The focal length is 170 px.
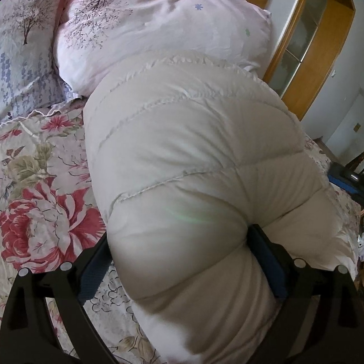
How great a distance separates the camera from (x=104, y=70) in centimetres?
21.0

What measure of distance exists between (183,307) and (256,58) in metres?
0.500

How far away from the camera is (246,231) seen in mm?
100

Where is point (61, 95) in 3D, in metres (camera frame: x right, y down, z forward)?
(-0.215, -0.154, 0.224)

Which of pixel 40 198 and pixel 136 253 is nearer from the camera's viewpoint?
pixel 136 253

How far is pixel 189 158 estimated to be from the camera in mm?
91

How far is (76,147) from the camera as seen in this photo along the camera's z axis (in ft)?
0.590

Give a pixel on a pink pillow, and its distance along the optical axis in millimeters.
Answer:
(155, 36), 207 millimeters

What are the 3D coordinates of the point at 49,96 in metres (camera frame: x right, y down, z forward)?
(-0.227, -0.146, 0.203)

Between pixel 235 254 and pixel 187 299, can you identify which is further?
pixel 235 254

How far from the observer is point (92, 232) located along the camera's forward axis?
13.0 cm

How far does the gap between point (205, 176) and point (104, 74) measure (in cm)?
25.1

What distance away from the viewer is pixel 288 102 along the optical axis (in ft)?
4.165

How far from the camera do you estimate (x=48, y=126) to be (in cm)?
18.9

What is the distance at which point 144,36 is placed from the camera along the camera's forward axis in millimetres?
200

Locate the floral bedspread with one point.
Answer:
(29, 196)

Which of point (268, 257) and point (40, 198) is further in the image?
point (40, 198)

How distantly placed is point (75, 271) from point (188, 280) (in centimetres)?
5.6

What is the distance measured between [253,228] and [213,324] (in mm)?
62
